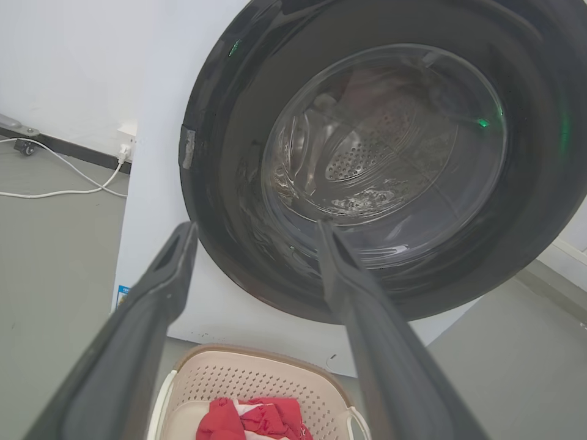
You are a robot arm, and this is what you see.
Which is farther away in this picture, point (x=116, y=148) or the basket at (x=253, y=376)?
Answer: point (x=116, y=148)
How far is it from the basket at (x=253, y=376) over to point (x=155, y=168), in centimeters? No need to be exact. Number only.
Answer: 39
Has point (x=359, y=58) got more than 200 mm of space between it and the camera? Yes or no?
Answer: Yes.
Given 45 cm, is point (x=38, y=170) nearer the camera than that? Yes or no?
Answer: No.
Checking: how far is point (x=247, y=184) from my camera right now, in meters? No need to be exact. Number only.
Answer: 0.38
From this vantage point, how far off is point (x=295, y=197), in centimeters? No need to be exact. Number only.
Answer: 46
